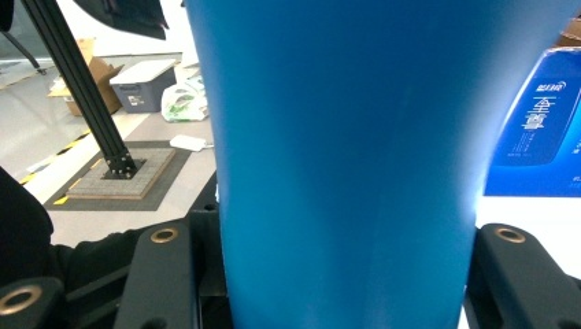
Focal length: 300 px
Input: Let me know the depth of the blue bottle at pixel (343,150). (in cm)
Output: 4.5 cm
Input: How far is the blue carton from me, looking through this camera, in cm?
Output: 28.1 cm
